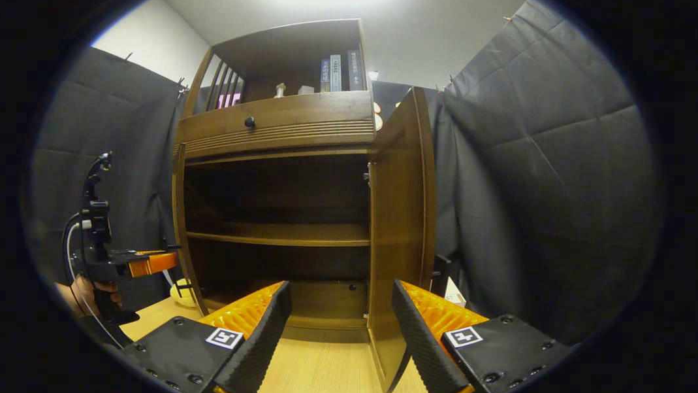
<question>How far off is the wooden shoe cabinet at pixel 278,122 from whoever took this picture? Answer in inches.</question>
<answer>Around 17.0 in.</answer>
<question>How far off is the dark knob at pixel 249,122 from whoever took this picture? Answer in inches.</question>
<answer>Around 16.4 in.</answer>
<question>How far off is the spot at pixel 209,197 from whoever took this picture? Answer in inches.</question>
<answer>Around 24.1 in.</answer>
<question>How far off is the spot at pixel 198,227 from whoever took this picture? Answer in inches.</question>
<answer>Around 20.9 in.</answer>
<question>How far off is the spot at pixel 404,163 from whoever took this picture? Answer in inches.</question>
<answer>Around 7.7 in.</answer>
